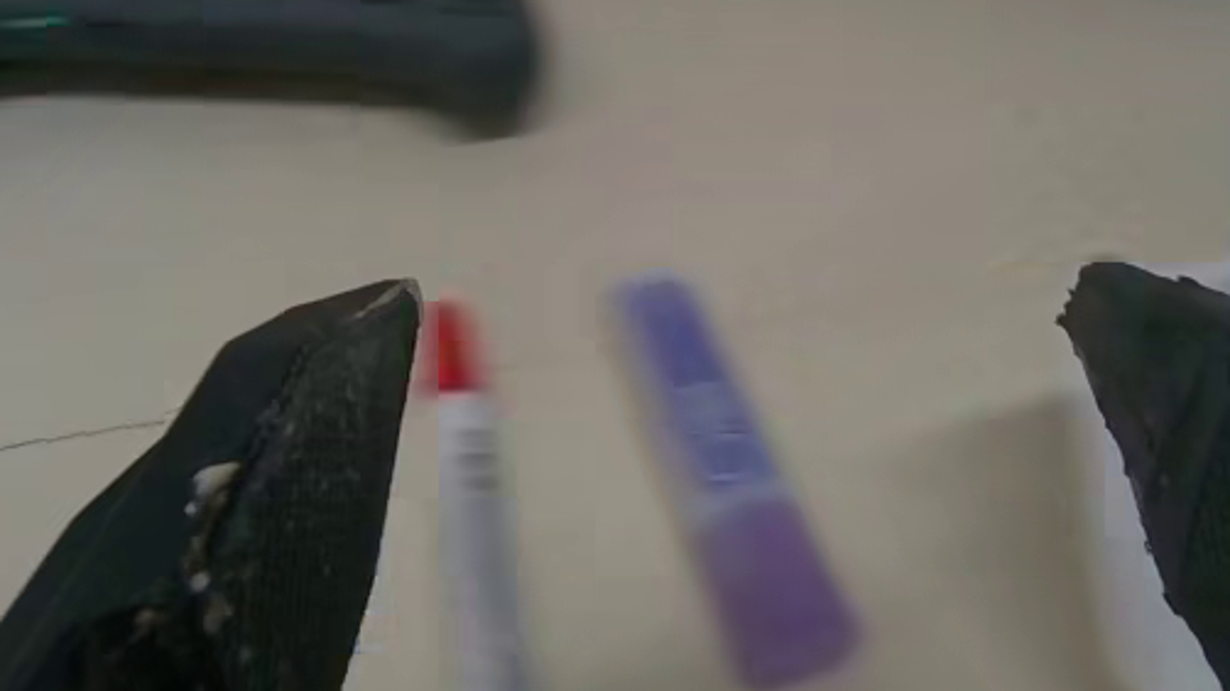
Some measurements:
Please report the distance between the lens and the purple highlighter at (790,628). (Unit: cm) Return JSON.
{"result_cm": 21}
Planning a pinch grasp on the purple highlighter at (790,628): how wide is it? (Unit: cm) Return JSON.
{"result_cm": 3}
